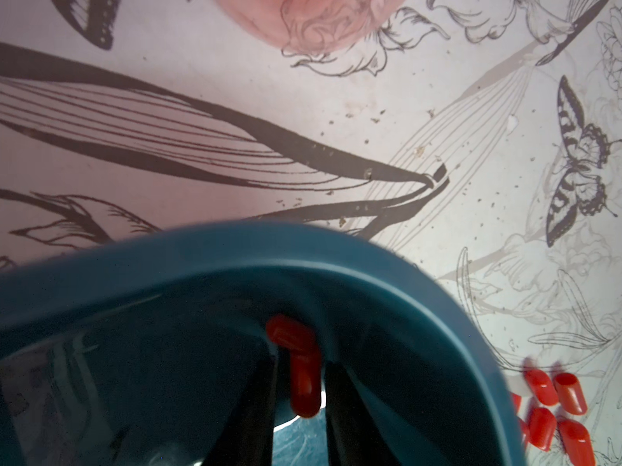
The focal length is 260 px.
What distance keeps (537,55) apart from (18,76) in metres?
0.22

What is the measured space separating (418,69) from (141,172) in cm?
11.7

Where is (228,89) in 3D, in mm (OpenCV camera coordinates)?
(-29, -46, 89)

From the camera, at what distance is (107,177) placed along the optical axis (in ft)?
0.26

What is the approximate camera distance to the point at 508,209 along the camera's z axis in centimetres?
13.5

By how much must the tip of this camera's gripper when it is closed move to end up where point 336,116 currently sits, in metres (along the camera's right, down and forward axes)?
(0.013, -0.092, 0.007)

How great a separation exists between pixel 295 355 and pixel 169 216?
6.1 centimetres

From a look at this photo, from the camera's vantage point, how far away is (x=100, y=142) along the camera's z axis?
7.7 cm

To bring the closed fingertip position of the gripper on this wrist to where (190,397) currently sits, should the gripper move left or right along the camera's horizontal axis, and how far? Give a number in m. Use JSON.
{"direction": "left", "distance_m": 0.037}

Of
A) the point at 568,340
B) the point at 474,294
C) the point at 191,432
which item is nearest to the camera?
the point at 191,432

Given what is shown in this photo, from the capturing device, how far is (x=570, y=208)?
5.97 inches

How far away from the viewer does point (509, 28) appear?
132 mm

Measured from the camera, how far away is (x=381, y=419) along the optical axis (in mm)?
82

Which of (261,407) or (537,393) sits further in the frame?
(537,393)

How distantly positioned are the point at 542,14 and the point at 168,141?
19.3cm

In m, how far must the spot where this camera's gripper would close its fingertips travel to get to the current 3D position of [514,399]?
0.12

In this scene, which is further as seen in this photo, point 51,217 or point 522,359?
point 522,359

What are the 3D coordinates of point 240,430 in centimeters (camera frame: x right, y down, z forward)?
(-1.7, 4.4, 6.2)

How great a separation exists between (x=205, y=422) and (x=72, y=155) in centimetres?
9.0

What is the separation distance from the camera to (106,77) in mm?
77

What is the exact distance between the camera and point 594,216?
0.521 ft

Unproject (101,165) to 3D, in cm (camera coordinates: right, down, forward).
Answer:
(-6.4, -1.9, 7.7)

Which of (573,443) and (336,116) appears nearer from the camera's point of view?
(336,116)

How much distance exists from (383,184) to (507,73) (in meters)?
0.09

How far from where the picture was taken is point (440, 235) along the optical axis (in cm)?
12.1

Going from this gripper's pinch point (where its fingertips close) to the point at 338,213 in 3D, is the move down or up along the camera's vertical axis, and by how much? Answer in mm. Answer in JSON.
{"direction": "up", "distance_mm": 56}

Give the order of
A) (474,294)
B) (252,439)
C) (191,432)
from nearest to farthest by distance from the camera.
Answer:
(252,439) → (191,432) → (474,294)
